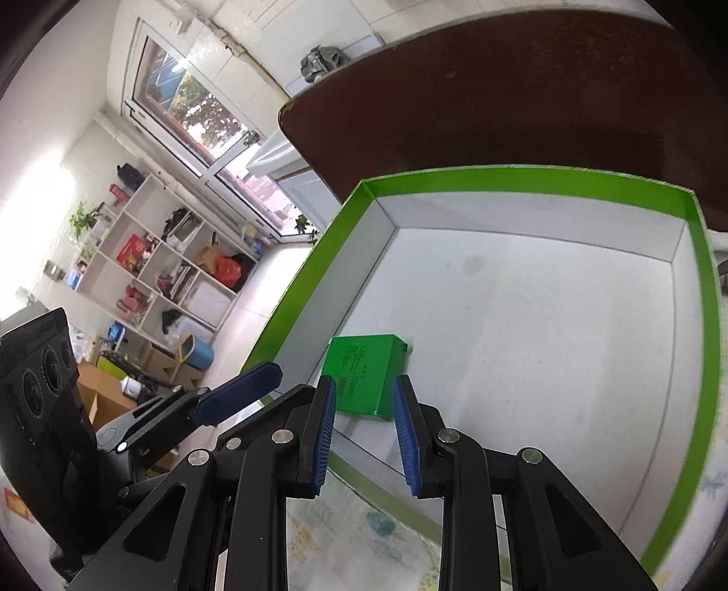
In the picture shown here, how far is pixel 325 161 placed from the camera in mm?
262

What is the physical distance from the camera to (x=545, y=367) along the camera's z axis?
135mm

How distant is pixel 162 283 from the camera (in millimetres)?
1599

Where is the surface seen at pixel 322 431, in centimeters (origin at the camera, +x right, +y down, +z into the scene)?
(-1.2, 3.6, 7.9)

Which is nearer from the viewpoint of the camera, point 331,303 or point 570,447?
point 570,447

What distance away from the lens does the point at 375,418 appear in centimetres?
17.5

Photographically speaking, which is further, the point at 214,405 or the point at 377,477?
the point at 377,477

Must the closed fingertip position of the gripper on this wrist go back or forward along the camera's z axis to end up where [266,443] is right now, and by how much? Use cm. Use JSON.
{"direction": "back", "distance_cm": 6.0}

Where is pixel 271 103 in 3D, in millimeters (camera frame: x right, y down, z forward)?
(-304, -695, 721)

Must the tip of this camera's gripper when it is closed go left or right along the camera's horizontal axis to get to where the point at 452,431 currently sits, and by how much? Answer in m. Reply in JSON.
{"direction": "right", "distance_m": 0.027}

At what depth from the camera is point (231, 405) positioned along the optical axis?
13.0 centimetres

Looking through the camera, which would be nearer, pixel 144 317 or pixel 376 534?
pixel 376 534

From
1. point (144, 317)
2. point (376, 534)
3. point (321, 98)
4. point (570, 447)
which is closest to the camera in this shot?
point (570, 447)

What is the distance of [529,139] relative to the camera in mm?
136

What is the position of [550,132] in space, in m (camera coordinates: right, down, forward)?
(0.118, -0.113, 0.121)

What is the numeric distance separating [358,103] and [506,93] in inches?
4.54

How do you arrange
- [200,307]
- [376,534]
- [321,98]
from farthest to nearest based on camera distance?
[200,307]
[321,98]
[376,534]

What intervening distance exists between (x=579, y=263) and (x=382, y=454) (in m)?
0.183

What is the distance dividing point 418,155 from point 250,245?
2.067 metres

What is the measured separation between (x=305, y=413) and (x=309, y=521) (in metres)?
0.142

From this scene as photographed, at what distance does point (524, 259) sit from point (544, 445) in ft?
0.409

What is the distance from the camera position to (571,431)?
109 millimetres

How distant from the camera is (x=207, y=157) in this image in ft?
4.670

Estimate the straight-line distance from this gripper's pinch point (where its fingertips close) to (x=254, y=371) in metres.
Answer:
0.059

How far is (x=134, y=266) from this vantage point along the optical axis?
1.426 m

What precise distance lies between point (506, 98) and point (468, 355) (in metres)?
0.168

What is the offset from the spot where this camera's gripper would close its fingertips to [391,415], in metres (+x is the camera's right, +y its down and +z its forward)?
(0.018, 0.032, 0.045)
